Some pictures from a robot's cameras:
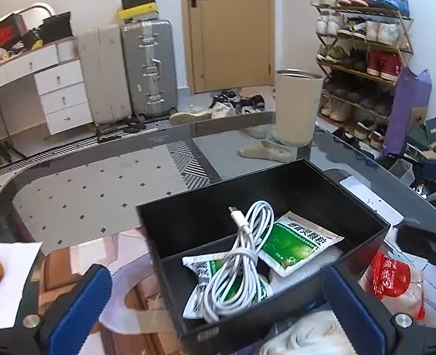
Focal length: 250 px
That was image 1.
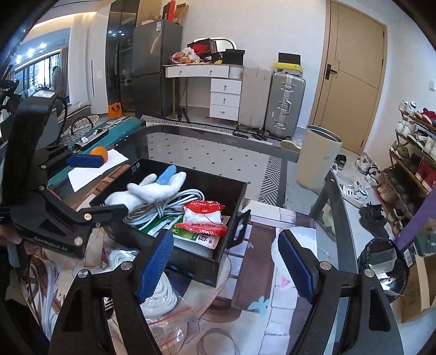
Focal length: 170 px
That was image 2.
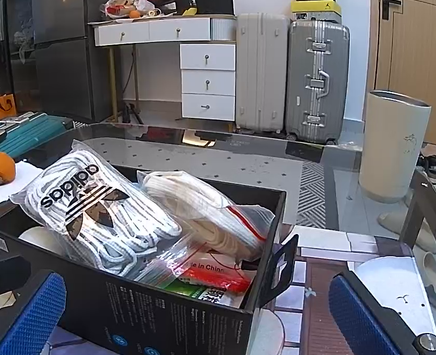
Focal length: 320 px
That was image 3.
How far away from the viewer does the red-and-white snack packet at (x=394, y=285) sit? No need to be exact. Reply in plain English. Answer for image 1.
The red-and-white snack packet at (x=394, y=285) appears at a camera distance of 0.17 metres.
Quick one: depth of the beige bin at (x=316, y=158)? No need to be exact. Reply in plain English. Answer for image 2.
The camera is separated from the beige bin at (x=316, y=158) by 0.29 metres.
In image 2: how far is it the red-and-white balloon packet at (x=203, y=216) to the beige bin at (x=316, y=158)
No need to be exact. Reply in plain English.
Going straight from the red-and-white balloon packet at (x=203, y=216) to the beige bin at (x=316, y=158) covers 0.24 metres.
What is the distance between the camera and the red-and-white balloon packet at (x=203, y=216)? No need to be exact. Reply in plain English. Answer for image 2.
Along the camera's viewing axis, the red-and-white balloon packet at (x=203, y=216) is 0.20 metres out.
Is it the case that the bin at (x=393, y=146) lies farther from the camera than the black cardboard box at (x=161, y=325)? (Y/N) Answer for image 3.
Y
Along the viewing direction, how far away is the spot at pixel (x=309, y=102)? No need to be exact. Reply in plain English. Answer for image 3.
The camera is separated from the spot at pixel (x=309, y=102) by 1.73 metres.
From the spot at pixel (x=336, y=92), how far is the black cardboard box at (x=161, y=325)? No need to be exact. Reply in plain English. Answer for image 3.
The distance from the spot at pixel (x=336, y=92) to the black cardboard box at (x=161, y=325) is 1.76 metres.
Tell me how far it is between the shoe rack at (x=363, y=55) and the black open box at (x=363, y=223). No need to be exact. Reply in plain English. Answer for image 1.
Going straight from the shoe rack at (x=363, y=55) to the black open box at (x=363, y=223) covers 1.59 metres.
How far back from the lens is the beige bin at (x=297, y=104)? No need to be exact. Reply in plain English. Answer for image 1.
The depth of the beige bin at (x=297, y=104) is 0.39 metres.
